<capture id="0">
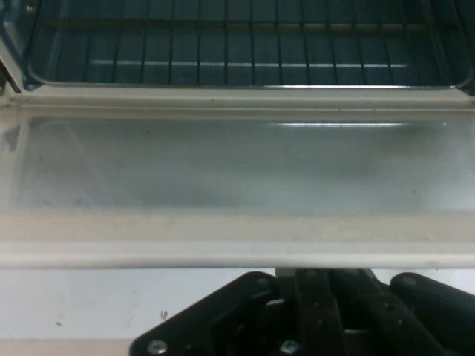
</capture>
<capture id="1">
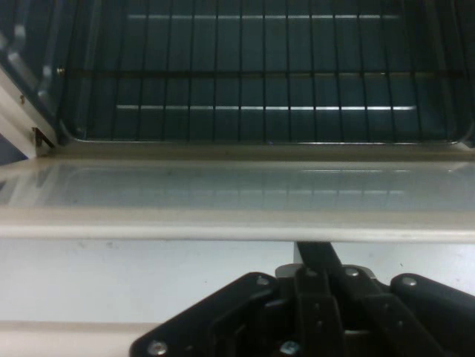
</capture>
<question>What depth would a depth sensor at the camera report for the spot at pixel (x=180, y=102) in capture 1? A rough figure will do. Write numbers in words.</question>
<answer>forty-five centimetres</answer>
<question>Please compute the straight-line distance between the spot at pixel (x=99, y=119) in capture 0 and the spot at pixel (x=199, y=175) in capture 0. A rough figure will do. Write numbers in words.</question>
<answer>ten centimetres</answer>
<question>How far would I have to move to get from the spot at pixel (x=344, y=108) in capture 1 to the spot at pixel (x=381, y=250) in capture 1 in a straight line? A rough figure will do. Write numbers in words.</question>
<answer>fourteen centimetres</answer>
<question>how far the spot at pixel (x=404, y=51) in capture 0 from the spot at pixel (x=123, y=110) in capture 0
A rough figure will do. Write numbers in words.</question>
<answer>twenty-six centimetres</answer>
